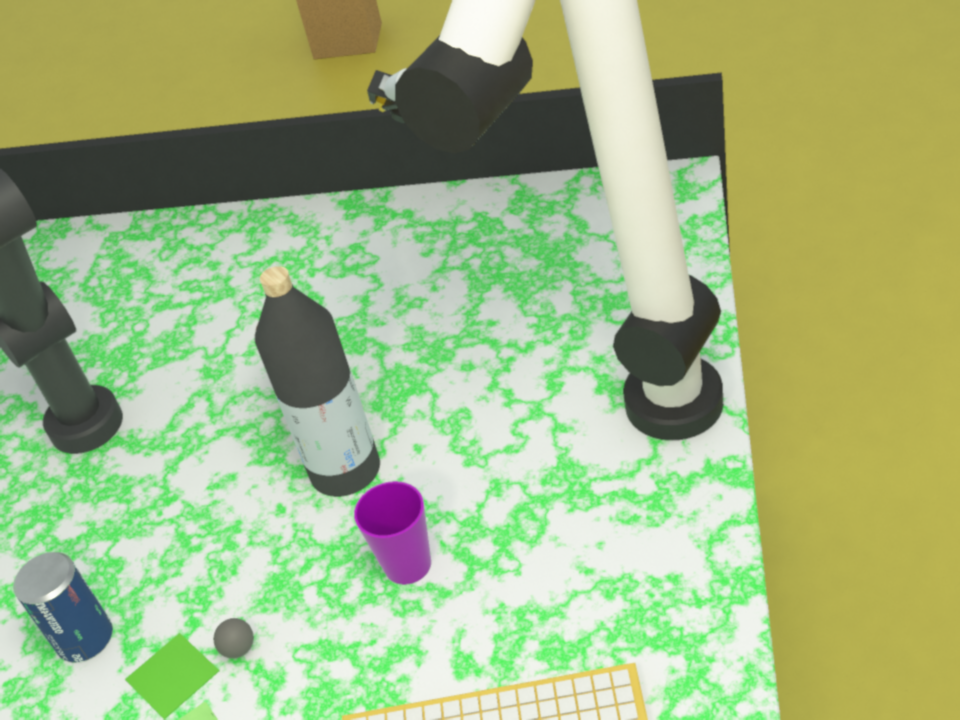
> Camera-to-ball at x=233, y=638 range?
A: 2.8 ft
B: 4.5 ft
B
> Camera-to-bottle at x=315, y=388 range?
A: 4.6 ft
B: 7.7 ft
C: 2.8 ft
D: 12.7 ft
A
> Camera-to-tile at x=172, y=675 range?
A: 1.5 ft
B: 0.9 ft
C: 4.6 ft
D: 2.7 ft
C
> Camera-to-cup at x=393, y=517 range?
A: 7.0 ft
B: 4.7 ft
B
